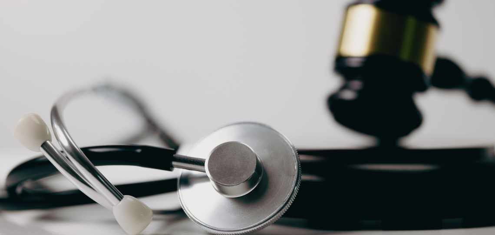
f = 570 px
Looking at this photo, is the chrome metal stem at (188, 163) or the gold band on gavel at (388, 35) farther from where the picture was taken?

the gold band on gavel

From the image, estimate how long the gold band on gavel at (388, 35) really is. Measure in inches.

roughly 1.6 inches

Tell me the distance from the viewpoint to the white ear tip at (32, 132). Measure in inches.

roughly 8.4 inches

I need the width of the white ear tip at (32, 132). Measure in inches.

roughly 0.5 inches

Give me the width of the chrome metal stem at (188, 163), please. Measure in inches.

roughly 0.2 inches

